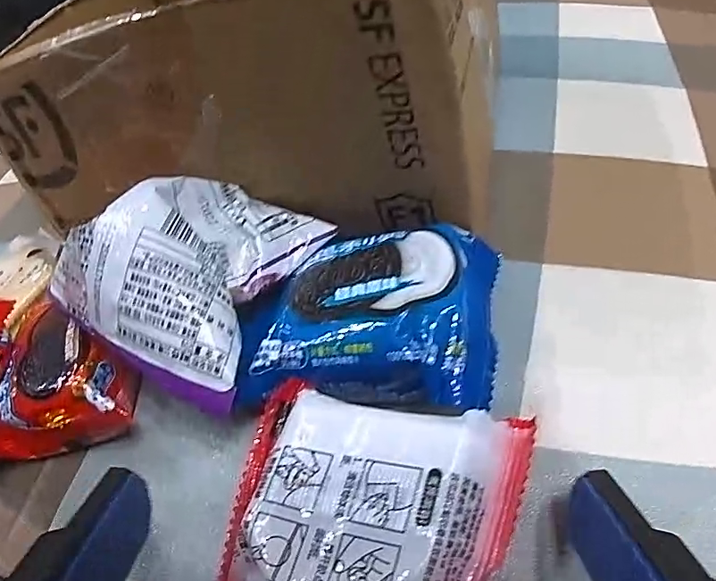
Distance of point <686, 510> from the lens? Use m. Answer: 0.119 meters.
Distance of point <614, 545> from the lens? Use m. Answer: 0.088 meters.
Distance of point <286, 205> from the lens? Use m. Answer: 0.196 meters.
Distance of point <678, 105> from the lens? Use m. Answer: 0.239 meters.
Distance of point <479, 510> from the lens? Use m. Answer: 0.115 meters.
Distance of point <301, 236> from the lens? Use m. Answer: 0.184 meters.
